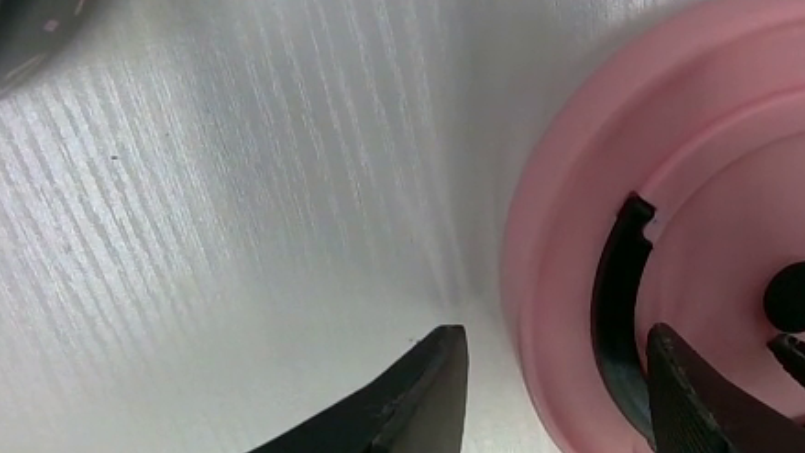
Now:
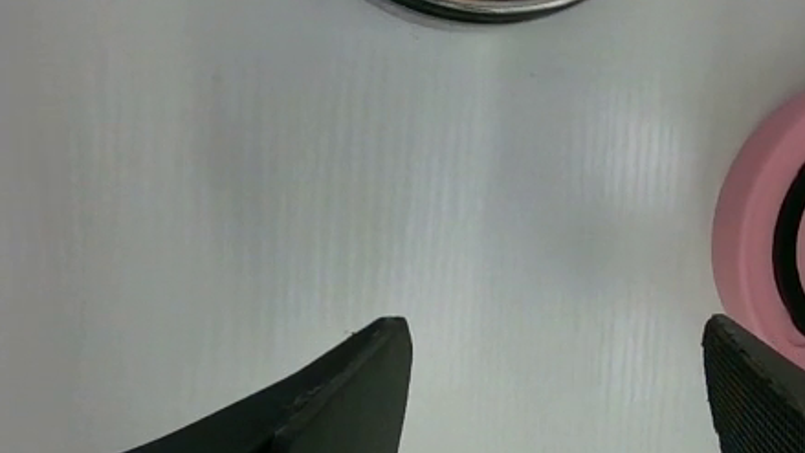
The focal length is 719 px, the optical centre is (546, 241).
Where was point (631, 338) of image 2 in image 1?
out of view
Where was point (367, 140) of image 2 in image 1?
out of view
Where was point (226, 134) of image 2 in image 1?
out of view
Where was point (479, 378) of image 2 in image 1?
out of view
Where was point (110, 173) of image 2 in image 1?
out of view
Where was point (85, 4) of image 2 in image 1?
out of view
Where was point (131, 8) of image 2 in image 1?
out of view
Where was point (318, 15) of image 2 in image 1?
out of view
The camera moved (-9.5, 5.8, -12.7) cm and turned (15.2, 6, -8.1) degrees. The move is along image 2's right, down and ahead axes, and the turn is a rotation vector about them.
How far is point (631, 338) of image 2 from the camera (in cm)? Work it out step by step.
In image 1: out of view, so can't triangulate
Estimated depth ≈ 27.6 cm
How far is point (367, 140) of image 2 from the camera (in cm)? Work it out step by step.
In image 1: out of view, so can't triangulate
Estimated depth ≈ 23.8 cm
